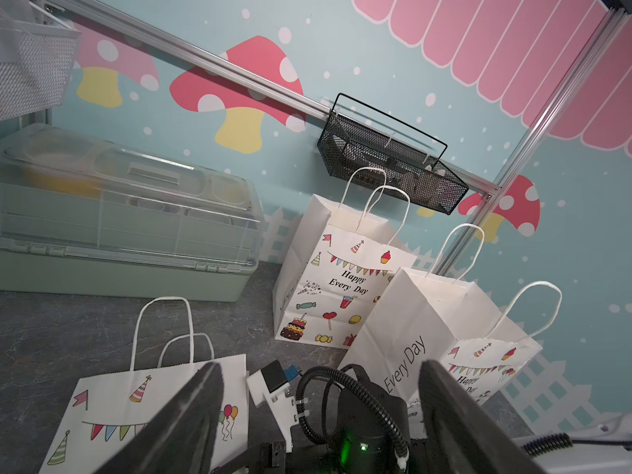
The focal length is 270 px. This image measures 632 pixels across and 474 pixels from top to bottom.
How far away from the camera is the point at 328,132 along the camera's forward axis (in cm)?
63.0

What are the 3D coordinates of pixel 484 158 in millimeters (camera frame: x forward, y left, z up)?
(807, -520, 228)

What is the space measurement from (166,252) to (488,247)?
0.988 metres

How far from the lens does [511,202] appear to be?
0.892 meters

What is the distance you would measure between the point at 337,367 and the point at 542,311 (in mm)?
622

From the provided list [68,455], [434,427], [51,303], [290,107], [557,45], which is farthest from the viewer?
[557,45]

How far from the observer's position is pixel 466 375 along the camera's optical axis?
383 mm

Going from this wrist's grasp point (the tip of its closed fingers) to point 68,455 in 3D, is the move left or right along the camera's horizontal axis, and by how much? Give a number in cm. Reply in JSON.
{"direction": "left", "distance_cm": 28.7}

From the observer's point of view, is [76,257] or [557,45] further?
[557,45]

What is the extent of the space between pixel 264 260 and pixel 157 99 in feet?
1.487

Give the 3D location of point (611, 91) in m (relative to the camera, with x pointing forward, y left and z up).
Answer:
(0.704, -0.803, 0.371)

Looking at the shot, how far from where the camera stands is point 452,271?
1.003 m

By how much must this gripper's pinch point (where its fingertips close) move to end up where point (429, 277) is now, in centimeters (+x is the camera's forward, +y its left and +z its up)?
(37.0, -19.9, -1.8)

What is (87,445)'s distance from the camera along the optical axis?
0.325 metres

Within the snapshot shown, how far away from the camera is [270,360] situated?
1.746ft

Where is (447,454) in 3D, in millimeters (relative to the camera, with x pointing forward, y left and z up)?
(62, -31, -47)

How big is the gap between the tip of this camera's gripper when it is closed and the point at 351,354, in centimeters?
48.7

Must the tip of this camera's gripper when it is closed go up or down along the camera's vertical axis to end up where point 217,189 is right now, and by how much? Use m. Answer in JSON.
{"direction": "up", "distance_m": 0.143}

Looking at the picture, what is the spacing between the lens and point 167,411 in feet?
0.240

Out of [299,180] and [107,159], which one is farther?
[299,180]

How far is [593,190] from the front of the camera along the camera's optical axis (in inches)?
27.53

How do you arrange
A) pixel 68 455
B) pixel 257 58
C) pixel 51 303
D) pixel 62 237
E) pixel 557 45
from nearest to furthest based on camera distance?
pixel 68 455, pixel 62 237, pixel 51 303, pixel 257 58, pixel 557 45

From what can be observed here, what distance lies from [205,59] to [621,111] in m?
1.033

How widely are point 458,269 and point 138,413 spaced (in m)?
0.995

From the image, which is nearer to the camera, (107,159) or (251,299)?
(107,159)

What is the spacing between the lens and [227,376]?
43.6 centimetres
